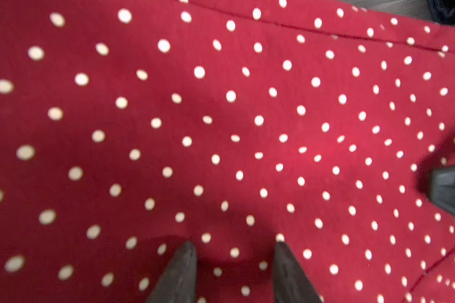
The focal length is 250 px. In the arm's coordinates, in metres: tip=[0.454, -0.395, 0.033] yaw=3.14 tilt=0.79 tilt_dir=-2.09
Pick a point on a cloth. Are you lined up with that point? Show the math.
Cloth: pixel (114, 104)
Going straight down, the gripper lands at: (221, 255)
Gap right in the picture: about -0.043 m
Gap up in the picture: about 0.053 m
Picture right, in the arm's axes = (cos(yaw), sin(yaw)) = (cos(3.14), sin(3.14)) = (-1.000, 0.002)
Picture up, in the arm's axes = (-sin(yaw), cos(yaw)) = (-0.002, -1.000)
Move = gap right * picture right + gap up * picture up = -0.043 * (-1.000, 0.002) + 0.053 * (-0.002, -1.000) = (0.043, -0.053) m
Goal = tip + move = (0.454, -0.395) + (0.043, -0.053) = (0.497, -0.448) m
Distance to move = sqrt(0.043^2 + (-0.053)^2) = 0.068 m
Lined up (within 0.02 m)? 0.068 >= 0.02, so no
